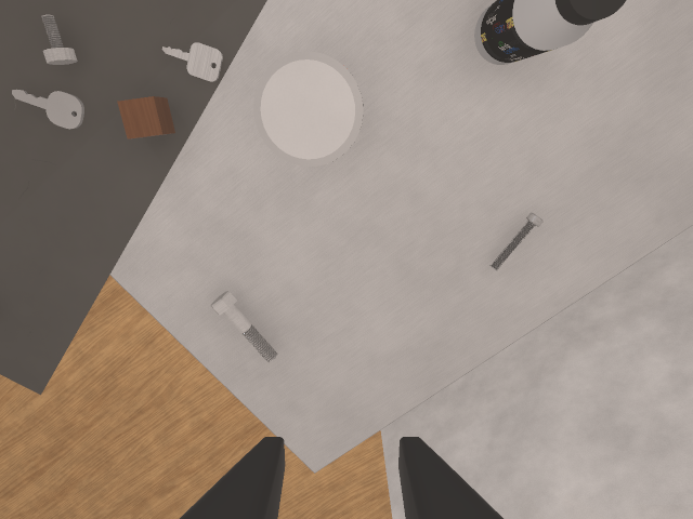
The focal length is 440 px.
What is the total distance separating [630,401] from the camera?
0.460 metres

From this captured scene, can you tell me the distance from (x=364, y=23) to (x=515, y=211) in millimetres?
188

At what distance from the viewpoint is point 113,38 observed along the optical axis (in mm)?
318

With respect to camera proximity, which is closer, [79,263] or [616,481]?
[79,263]

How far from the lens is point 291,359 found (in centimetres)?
40.1

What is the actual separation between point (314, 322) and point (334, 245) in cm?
7.3

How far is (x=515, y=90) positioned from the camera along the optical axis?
333 mm

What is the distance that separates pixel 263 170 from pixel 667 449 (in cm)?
43.7

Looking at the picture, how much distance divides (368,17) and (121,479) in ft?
5.951

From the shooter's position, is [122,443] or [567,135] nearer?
[567,135]

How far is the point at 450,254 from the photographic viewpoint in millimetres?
373

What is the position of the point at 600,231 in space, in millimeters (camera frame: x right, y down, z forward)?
(213, -23, 369)

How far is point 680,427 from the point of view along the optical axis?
1.337 ft

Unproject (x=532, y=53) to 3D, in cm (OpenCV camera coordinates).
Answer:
(11.4, -12.6, 26.9)

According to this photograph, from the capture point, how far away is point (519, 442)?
51.0 centimetres

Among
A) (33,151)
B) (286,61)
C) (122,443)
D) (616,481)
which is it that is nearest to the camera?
(286,61)

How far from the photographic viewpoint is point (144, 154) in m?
0.343
